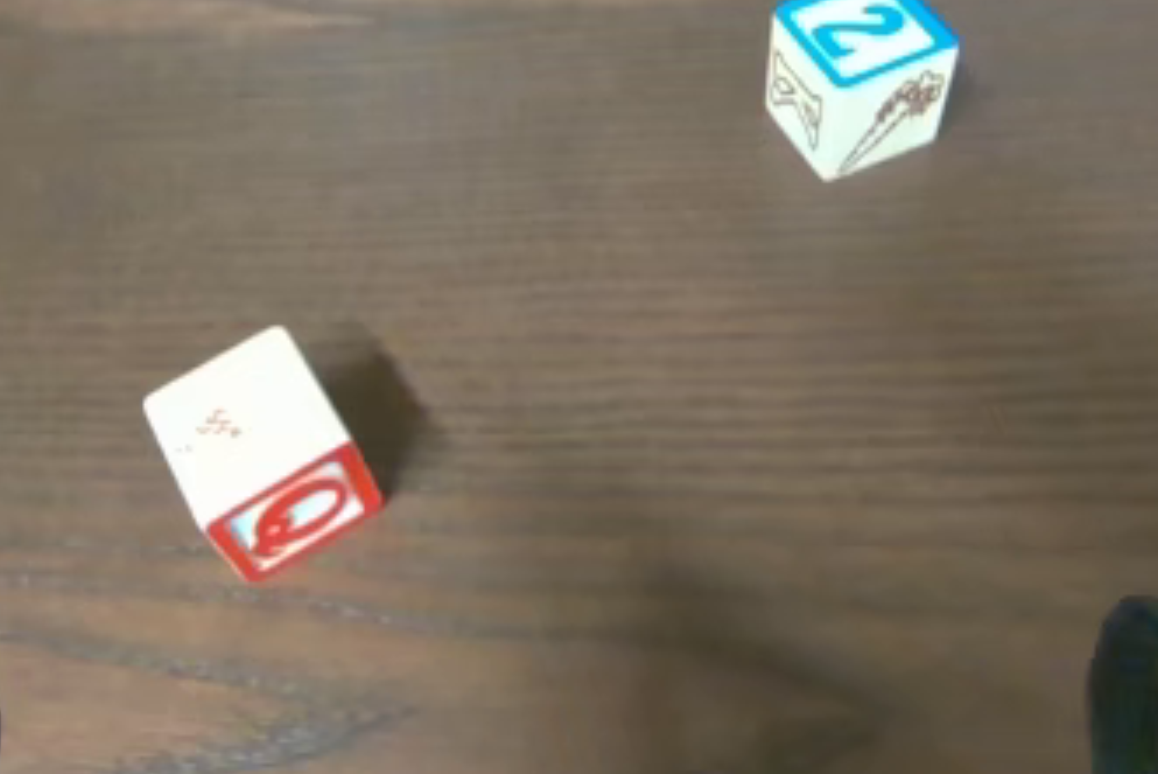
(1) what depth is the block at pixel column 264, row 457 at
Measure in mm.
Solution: about 204 mm
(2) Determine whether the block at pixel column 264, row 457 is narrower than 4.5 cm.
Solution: yes
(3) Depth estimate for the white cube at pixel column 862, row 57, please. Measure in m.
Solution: about 0.238 m
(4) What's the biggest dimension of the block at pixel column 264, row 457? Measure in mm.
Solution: about 41 mm
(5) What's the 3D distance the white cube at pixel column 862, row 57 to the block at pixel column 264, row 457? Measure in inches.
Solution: about 5.7 in
